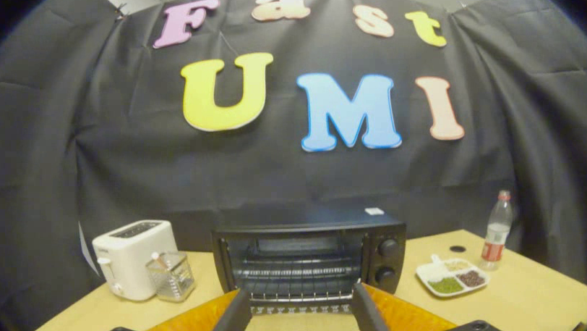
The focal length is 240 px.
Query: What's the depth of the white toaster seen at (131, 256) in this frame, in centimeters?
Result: Approximately 37.3 cm.
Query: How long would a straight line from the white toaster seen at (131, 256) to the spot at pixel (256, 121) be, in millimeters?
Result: Approximately 597 mm.
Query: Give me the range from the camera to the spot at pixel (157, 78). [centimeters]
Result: Approximately 76.1 cm.
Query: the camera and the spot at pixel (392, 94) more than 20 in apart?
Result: Yes.
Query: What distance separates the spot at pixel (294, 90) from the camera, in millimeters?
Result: Approximately 789 mm.
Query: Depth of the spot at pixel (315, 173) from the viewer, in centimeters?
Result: Approximately 77.1 cm.
